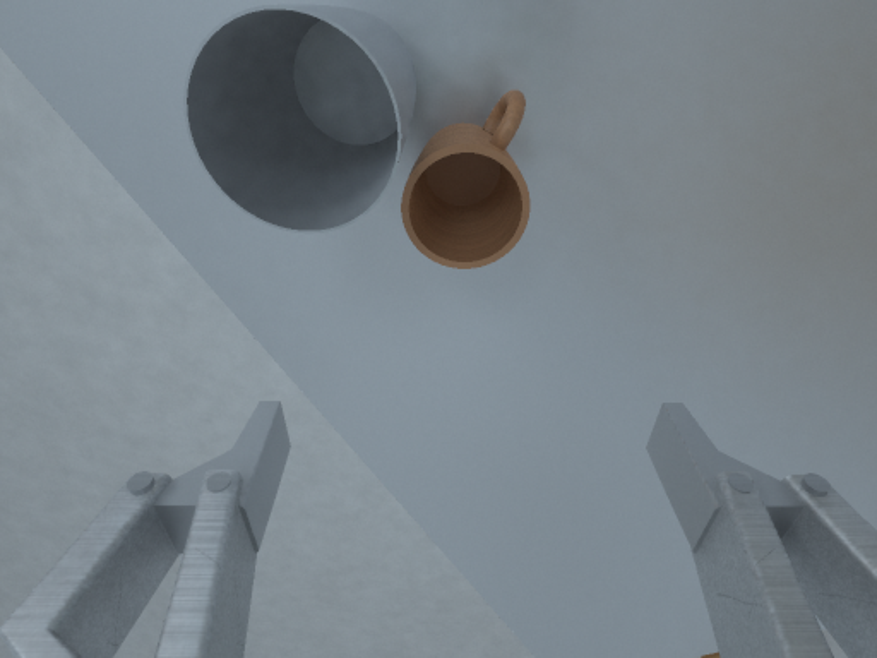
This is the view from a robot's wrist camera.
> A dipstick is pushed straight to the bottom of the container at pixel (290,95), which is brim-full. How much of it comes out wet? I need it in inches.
6 inches.
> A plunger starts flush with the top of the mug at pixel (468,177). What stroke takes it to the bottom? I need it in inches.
3 inches.
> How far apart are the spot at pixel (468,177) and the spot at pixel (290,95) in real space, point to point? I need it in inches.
5 inches.
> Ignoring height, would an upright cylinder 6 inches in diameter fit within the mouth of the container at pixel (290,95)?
No.
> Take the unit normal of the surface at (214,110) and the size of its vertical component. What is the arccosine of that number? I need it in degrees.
90°.
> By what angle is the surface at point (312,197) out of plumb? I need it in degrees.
0°.
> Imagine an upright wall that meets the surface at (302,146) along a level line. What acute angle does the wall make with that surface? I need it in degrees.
2°.
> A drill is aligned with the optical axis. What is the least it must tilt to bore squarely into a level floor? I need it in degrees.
33°.
